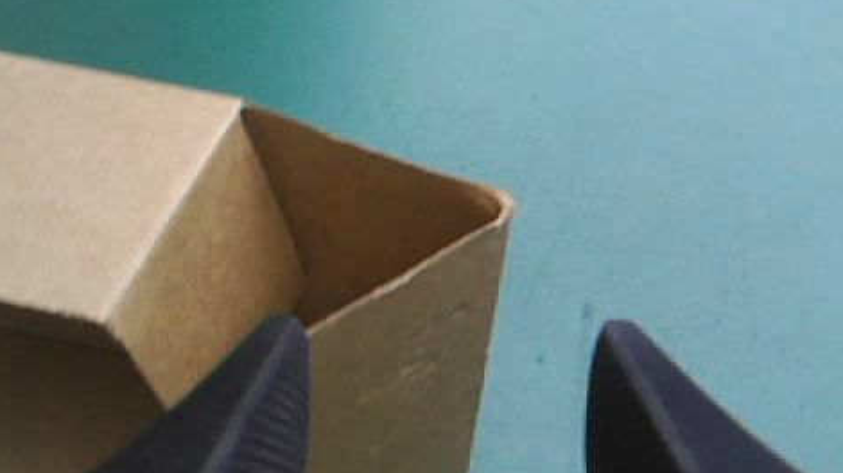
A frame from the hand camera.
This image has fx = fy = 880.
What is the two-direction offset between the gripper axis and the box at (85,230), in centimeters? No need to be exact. It's 11 centimeters to the left and 5 centimeters down.
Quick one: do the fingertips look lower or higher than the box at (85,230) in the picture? In the picture, the fingertips appear lower than the box at (85,230).
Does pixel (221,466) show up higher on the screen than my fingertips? No.
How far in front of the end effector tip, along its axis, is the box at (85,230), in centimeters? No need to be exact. About 14 centimeters, forward only.
